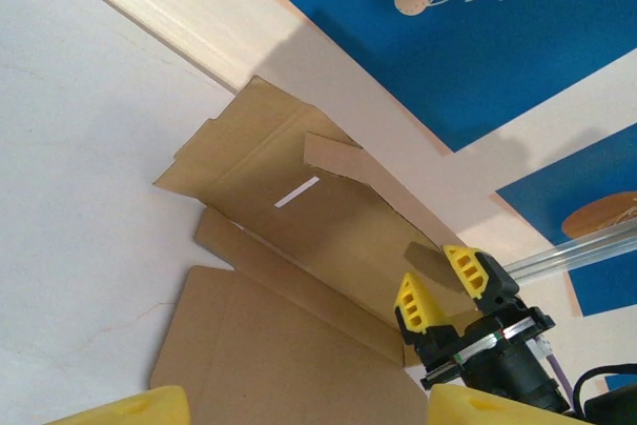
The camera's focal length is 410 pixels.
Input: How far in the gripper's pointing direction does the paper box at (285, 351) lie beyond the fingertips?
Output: 25.8 cm
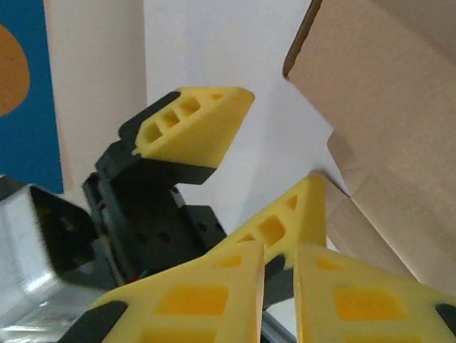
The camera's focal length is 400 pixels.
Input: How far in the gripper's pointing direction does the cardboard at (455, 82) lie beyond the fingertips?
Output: 3.7 cm
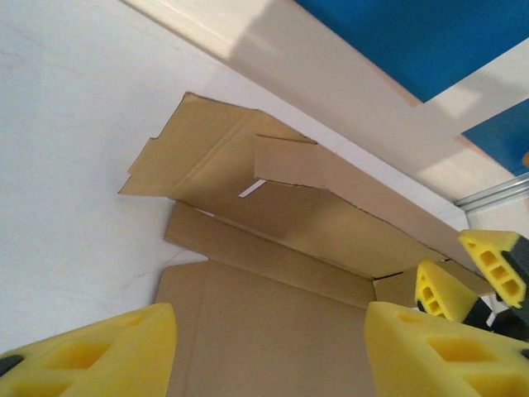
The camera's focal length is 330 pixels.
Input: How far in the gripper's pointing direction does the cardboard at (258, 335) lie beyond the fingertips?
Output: 17.4 cm
